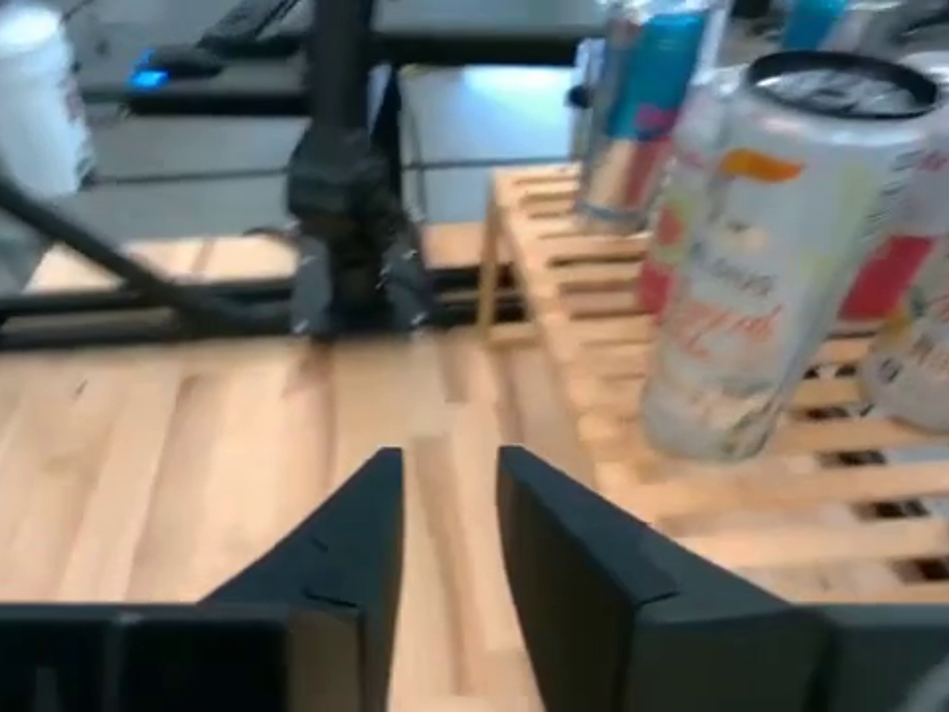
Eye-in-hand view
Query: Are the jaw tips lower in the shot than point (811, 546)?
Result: No.
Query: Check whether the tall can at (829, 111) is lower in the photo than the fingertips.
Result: No.
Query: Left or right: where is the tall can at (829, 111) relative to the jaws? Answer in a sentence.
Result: To reach the tall can at (829, 111), the hand has to go right.
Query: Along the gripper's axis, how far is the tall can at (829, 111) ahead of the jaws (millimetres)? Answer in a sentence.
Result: Only counting the approach direction, the tall can at (829, 111) is forward of the fingertip plane by 94mm.
